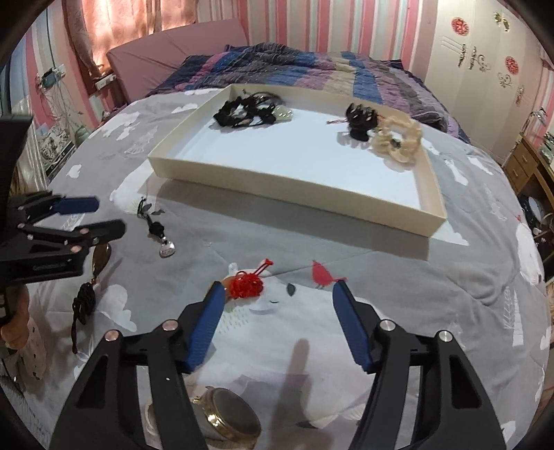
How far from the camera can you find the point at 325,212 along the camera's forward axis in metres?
0.20

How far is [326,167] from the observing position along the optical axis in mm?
237

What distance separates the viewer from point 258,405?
10.8 cm

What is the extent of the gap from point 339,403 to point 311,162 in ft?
0.79

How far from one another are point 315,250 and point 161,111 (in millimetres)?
420

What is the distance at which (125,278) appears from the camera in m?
0.16

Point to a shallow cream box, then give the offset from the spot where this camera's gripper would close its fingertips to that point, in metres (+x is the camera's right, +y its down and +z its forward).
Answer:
(294, 186), offset (0.013, -0.072, 0.055)

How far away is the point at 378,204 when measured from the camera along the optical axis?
16.9cm

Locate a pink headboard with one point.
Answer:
(172, 48)

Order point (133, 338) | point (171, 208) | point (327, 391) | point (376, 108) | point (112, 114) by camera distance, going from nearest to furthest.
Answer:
point (133, 338)
point (327, 391)
point (171, 208)
point (376, 108)
point (112, 114)

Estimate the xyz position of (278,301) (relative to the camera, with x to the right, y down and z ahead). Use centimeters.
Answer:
(0.1, 5.5, 15.3)

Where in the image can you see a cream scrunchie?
(398, 138)

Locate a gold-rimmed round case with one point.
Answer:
(228, 415)

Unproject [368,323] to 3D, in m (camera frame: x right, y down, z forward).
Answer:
(0.038, 0.039, 0.076)

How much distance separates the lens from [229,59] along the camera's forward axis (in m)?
1.25

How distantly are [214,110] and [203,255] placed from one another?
0.27m

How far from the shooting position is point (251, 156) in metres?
0.25

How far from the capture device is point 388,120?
253mm

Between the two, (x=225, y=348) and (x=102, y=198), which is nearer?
(x=225, y=348)

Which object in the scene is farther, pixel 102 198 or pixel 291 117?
pixel 291 117

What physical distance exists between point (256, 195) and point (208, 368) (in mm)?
162
